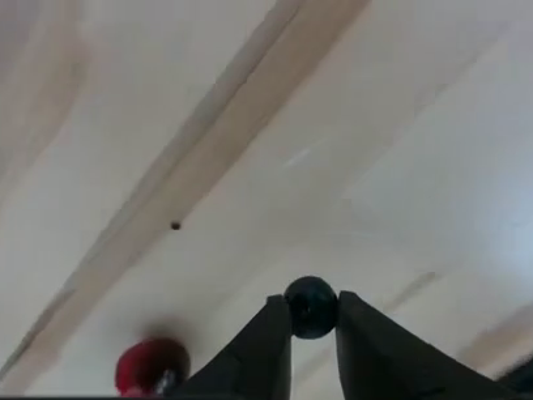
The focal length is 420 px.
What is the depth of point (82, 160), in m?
0.11
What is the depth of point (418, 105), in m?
0.10
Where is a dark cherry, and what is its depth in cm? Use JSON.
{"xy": [310, 305], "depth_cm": 10.0}
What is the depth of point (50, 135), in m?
0.10
